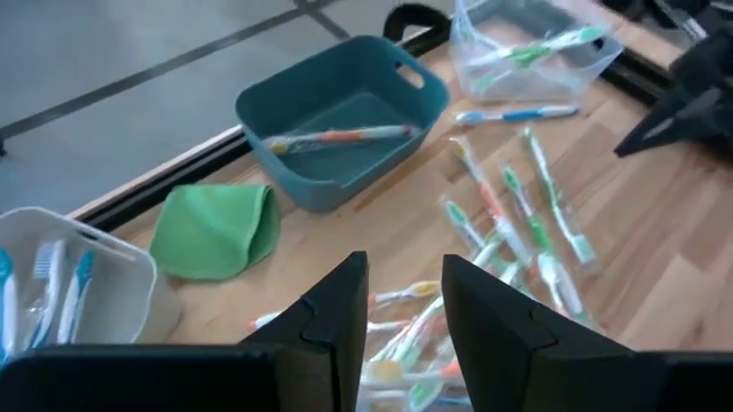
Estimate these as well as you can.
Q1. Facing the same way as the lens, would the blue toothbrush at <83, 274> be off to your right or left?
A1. Left

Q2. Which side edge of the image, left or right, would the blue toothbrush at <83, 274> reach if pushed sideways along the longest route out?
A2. Right

